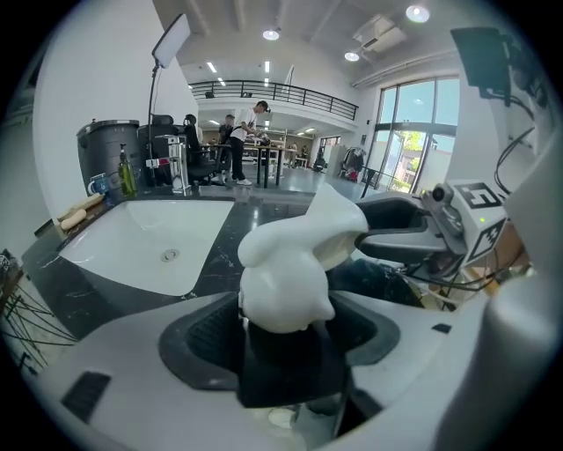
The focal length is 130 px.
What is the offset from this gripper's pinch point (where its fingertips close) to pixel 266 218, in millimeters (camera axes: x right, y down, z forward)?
(-43, -72, 168)

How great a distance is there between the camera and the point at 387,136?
136.37 inches

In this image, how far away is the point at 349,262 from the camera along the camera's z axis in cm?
19.3

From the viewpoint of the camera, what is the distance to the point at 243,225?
245mm

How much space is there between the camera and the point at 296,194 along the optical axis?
0.438 m

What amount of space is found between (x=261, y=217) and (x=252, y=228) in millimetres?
50

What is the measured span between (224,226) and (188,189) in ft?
0.998

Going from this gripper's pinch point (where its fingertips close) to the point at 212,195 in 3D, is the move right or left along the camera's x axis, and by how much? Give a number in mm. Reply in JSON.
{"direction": "left", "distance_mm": 221}

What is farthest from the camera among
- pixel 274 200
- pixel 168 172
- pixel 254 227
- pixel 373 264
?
pixel 168 172

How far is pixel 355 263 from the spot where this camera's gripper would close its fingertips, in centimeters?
13.1

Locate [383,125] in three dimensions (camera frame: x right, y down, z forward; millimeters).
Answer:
(3671, -3716, 3452)

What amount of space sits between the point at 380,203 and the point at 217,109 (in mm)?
6221

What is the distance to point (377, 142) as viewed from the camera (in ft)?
12.853

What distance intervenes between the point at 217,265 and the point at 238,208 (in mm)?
177

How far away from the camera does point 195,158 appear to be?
147.6cm

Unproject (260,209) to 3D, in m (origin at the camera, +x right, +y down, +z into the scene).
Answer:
(-0.055, -0.042, 0.312)

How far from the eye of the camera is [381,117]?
3.441 meters

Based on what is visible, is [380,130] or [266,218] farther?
[380,130]

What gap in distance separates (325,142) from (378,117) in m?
2.385

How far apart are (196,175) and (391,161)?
5580mm

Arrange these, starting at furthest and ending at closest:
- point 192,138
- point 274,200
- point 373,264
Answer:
point 192,138, point 274,200, point 373,264

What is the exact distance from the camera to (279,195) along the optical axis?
41.6cm

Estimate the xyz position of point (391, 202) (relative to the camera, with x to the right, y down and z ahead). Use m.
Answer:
(0.142, -0.033, 0.147)

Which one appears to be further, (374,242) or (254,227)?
(254,227)

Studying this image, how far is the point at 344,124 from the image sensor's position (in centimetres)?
454.3

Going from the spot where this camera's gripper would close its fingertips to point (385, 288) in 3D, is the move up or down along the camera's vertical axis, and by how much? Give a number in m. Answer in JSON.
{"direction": "down", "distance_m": 0.034}

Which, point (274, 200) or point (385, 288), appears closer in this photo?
point (385, 288)
